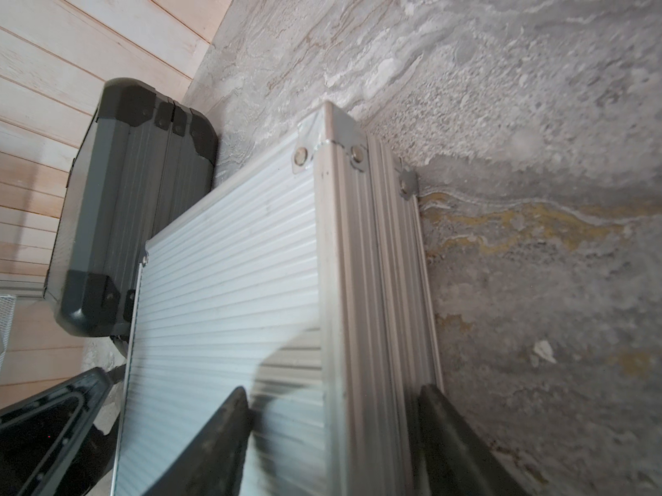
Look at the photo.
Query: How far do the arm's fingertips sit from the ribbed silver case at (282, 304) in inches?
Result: 1.5 inches
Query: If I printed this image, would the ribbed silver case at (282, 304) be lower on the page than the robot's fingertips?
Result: no
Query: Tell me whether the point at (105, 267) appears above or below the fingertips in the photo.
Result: above
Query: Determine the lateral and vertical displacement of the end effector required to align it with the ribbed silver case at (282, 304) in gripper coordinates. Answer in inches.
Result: left: 0.8 inches, then up: 1.0 inches
